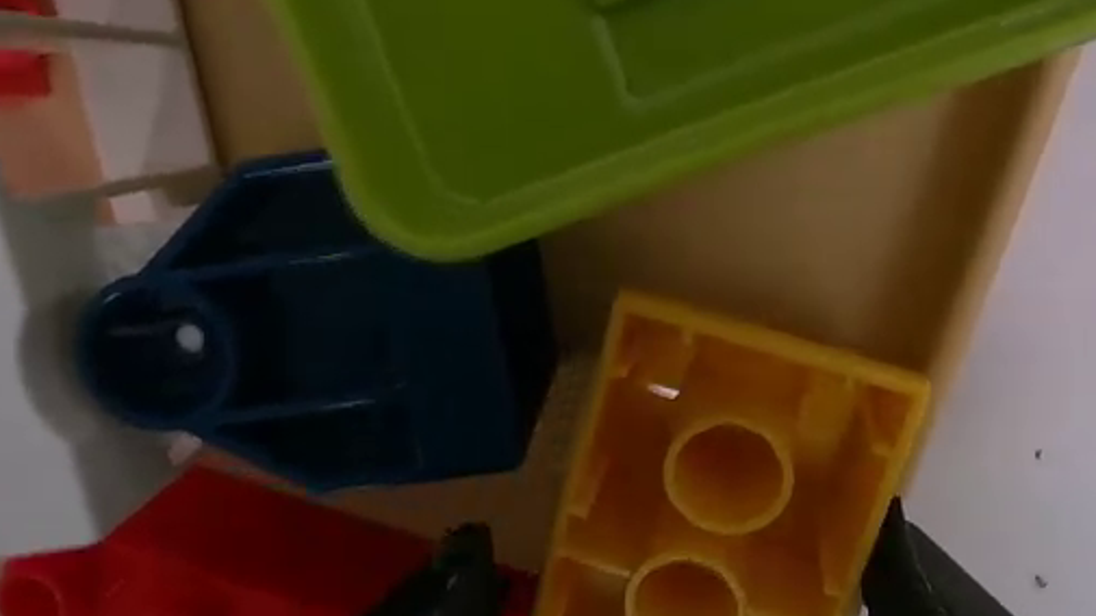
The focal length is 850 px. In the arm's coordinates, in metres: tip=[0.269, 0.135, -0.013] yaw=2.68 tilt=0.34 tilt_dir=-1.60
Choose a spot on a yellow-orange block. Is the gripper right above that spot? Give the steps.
Yellow-orange block: at (684, 608)
Where the gripper would land: (676, 573)
Offset right in the picture ≈ 0.001 m
Offset up in the picture ≈ -0.002 m
Picture right, in the arm's axes = (cos(yaw), sin(yaw)) = (cos(2.68), sin(2.68)) = (-0.895, 0.445)
Picture up, in the arm's axes = (-sin(yaw), cos(yaw)) = (-0.445, -0.895)
Move = offset right × picture right + offset up × picture up = 0.001 × (-0.895, 0.445) + (-0.002) × (-0.445, -0.895) = (0.000, 0.002) m
Target = tip + move = (0.269, 0.135) + (0.000, 0.002) = (0.269, 0.137) m
Distance to move = √(0.000² + 0.002²) = 0.002 m
Lined up (within 0.02 m)? 0.002 < 0.02, so yes
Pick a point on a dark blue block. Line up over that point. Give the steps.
Dark blue block: at (372, 335)
Where the gripper would land: (676, 573)
Offset right in the picture ≈ -0.028 m
Offset up in the picture ≈ 0.030 m
Picture right, in the arm's axes = (cos(yaw), sin(yaw)) = (cos(2.68), sin(2.68)) = (-0.895, 0.445)
Picture up, in the arm's axes = (-sin(yaw), cos(yaw)) = (-0.445, -0.895)
Move = offset right × picture right + offset up × picture up = -0.028 × (-0.895, 0.445) + 0.030 × (-0.445, -0.895) = (0.012, -0.039) m
Target = tip + move = (0.269, 0.135) + (0.012, -0.039) = (0.281, 0.096) m
Distance to move = √(0.012² + (-0.039)²) = 0.041 m
Already lined up (within 0.02 m)? 0.041 ≥ 0.02, so no
